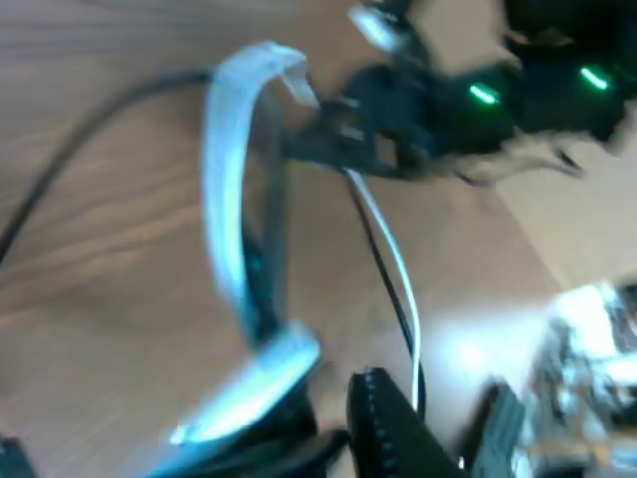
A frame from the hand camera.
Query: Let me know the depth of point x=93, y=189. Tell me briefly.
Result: The depth of point x=93, y=189 is 37.0 centimetres.
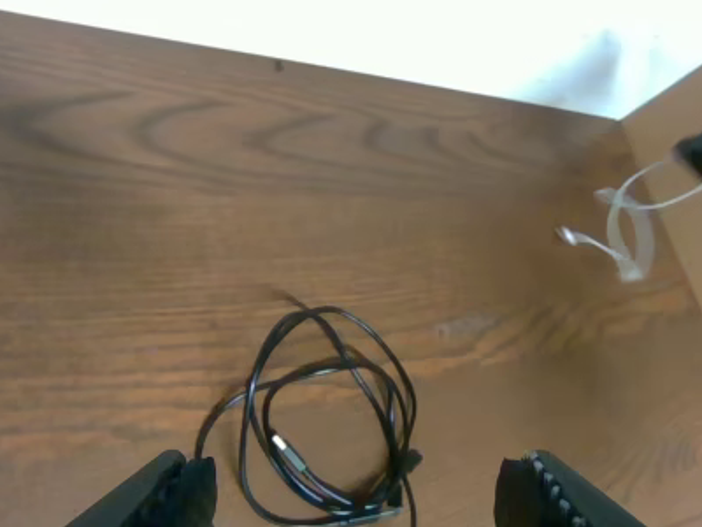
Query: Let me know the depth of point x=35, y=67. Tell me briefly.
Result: The depth of point x=35, y=67 is 45.6 centimetres.
